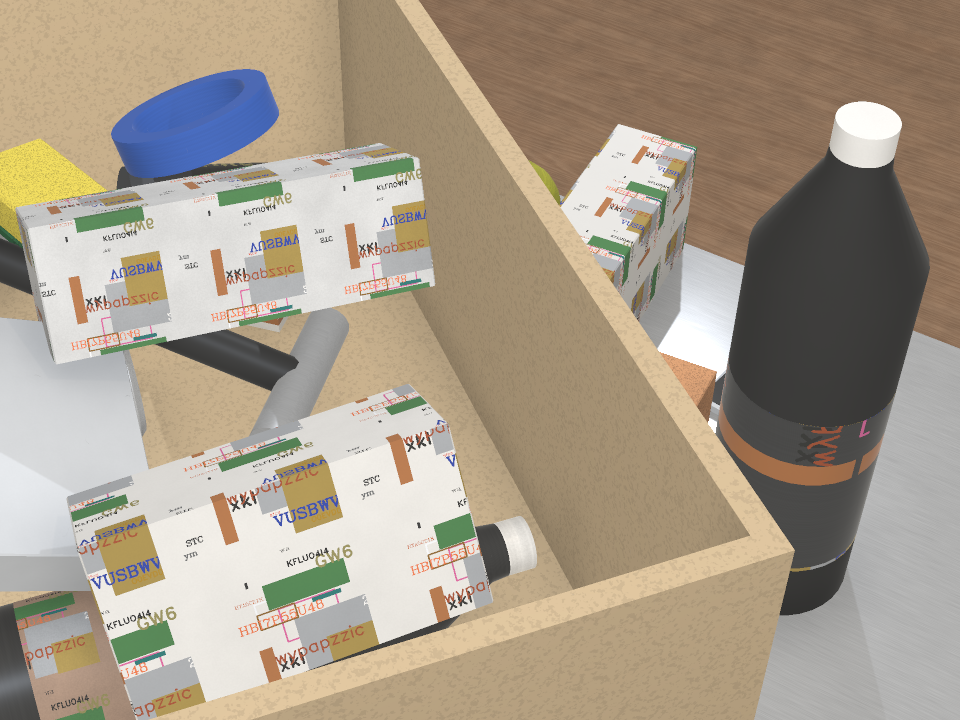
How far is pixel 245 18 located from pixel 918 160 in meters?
1.94

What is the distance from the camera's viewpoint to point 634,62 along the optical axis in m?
2.99

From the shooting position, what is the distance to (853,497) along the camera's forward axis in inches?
33.74

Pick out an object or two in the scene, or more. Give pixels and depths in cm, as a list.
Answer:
- box (225,249): 81.7 cm

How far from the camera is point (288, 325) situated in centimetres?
107.8

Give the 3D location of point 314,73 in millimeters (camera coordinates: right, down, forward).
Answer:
(-117, -203, 1133)

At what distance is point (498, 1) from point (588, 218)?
220.0cm

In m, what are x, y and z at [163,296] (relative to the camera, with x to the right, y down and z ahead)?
(-0.160, -0.032, 0.811)

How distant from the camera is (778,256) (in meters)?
0.76

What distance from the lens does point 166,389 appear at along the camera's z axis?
3.387 feet

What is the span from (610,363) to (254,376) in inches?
10.60

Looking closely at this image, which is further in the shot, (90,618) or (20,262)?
(20,262)

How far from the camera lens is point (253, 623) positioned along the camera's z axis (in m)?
0.73

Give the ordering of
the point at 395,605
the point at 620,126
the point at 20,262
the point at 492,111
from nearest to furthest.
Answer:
the point at 395,605 < the point at 492,111 < the point at 20,262 < the point at 620,126

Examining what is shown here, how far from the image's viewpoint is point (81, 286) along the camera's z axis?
79.5cm

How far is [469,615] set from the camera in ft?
2.97

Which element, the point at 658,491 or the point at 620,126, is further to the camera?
the point at 620,126

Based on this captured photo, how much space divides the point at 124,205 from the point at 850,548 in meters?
0.44
